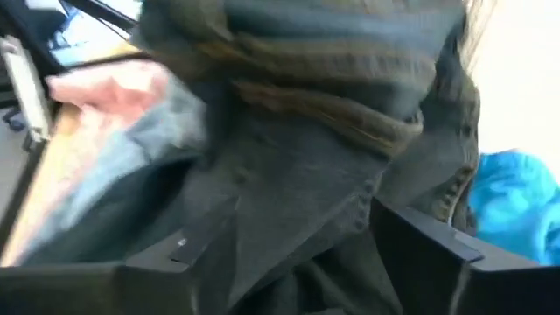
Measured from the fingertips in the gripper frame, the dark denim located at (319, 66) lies zero inches right, two inches up and one inch forward.
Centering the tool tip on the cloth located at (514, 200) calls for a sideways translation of eight inches right.
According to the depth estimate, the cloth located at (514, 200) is ten inches from the camera.
